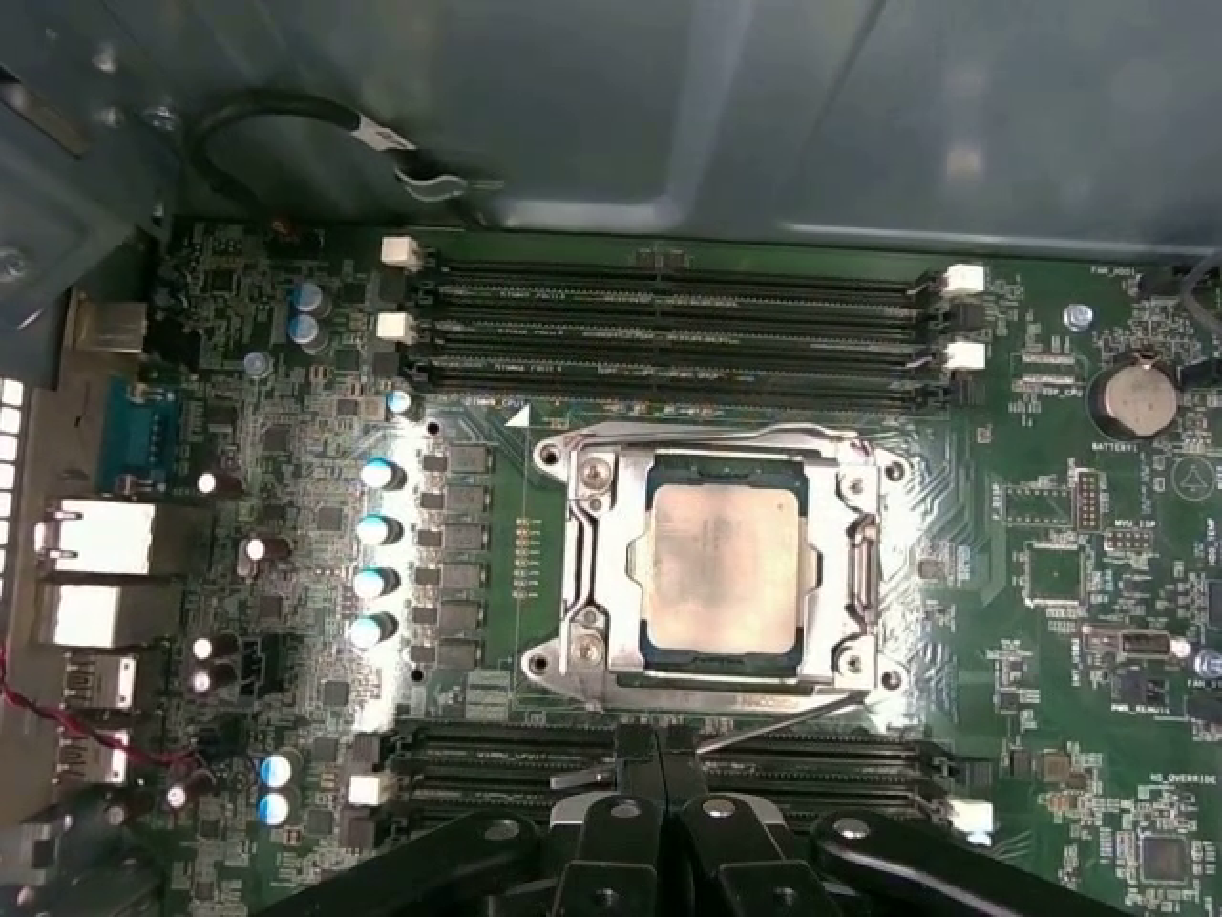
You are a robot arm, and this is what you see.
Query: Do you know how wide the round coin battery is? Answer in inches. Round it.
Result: about 1 in
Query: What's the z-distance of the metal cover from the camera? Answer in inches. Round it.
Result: about 8 in
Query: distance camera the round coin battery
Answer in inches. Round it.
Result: about 8 in
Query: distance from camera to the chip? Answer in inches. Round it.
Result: about 8 in
